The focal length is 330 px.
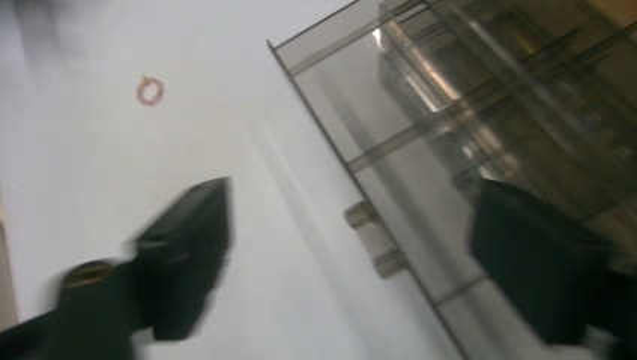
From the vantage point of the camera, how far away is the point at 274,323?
219mm

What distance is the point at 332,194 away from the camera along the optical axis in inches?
9.48

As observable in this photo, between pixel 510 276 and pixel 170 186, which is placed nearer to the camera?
pixel 510 276

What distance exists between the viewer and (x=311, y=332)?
0.213 meters

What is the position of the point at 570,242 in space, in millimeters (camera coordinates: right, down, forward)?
(52, 13, 67)

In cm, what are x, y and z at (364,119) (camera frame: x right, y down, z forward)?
(3.6, -4.7, 25.6)

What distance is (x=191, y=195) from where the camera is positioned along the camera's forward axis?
83 millimetres

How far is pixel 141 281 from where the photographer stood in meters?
0.062

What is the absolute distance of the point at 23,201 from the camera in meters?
0.282

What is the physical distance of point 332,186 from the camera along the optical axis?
0.243m

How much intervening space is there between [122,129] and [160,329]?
0.907 ft

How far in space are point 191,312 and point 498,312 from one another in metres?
0.197

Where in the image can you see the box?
[480,141]

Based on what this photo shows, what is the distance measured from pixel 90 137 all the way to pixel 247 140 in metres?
0.150

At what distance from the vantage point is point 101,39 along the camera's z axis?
330 mm

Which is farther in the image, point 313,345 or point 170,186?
point 170,186

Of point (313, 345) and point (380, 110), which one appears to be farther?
point (380, 110)

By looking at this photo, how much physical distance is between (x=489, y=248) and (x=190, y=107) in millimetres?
265
